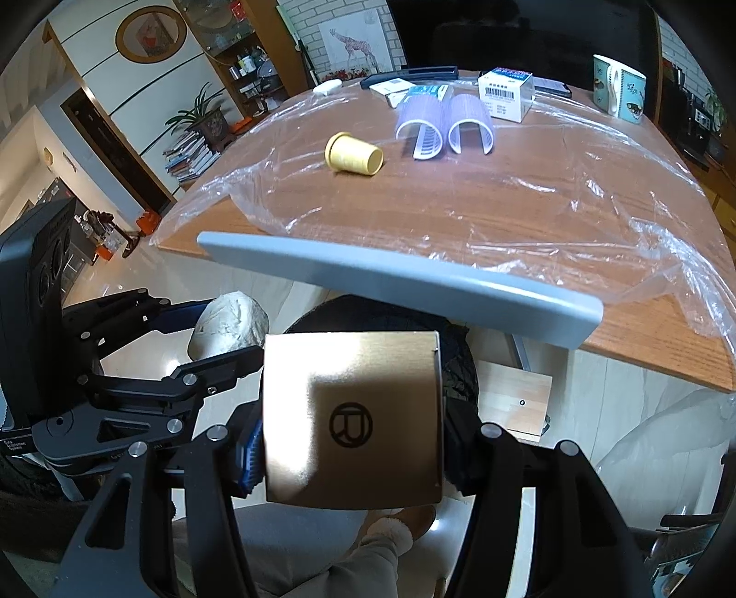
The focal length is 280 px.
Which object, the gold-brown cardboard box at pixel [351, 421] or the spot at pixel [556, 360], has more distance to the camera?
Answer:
the spot at pixel [556, 360]
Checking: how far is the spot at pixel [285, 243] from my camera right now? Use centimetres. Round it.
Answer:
~18 centimetres
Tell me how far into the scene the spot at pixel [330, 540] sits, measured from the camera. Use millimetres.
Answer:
~302 millimetres
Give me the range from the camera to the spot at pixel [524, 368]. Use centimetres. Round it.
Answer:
~74 centimetres
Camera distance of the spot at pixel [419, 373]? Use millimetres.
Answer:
~90 millimetres
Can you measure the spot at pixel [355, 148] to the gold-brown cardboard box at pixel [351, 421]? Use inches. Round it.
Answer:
~8 inches
